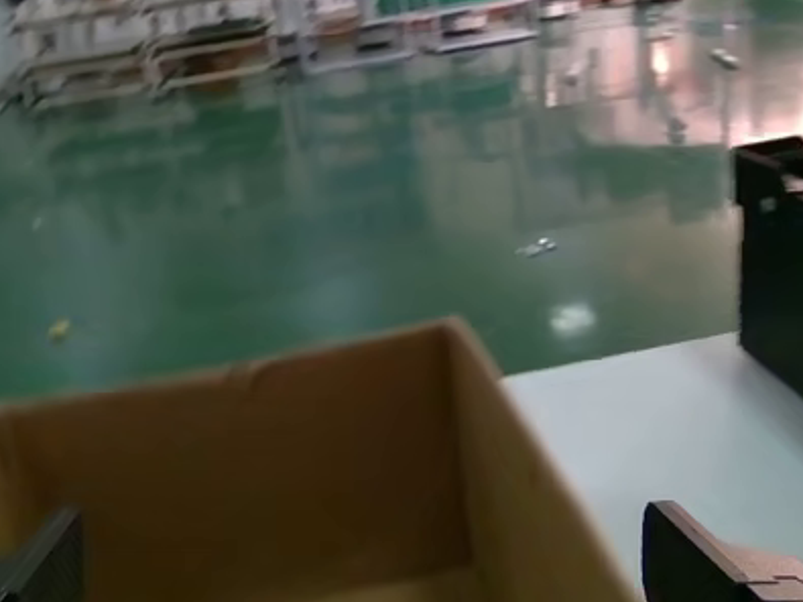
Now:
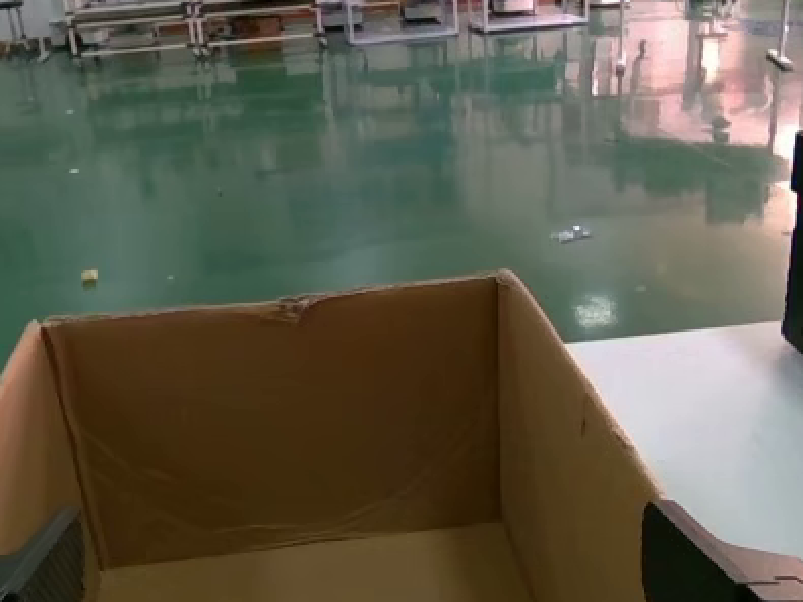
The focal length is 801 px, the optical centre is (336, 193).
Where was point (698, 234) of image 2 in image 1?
[664, 236]
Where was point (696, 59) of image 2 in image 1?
[646, 64]
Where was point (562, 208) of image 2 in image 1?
[529, 221]
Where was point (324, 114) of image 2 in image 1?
[286, 145]
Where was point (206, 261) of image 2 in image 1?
[177, 303]
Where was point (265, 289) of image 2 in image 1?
[238, 328]
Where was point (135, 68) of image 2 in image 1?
[93, 113]
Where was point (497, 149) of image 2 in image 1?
[459, 167]
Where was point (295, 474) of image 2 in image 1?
[261, 538]
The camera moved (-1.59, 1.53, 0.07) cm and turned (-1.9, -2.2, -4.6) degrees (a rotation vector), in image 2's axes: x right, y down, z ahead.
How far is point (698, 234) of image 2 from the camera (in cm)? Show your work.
In image 1: (664, 236)
Lens distortion: small
Without the rotation = (664, 236) rotated by (1.9, 2.2, 4.6) degrees = (696, 238)
Parallax in y = 238 - 234 = 4 px, too small to triangulate
Depth by eye ~ 289.1 cm
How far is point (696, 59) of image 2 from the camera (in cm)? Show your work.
In image 1: (646, 64)
Lens distortion: small
Without the rotation = (646, 64) rotated by (1.9, 2.2, 4.6) degrees = (694, 61)
Parallax in x = 694 - 696 = -2 px, too small to triangulate
Depth by eye ~ 528.1 cm
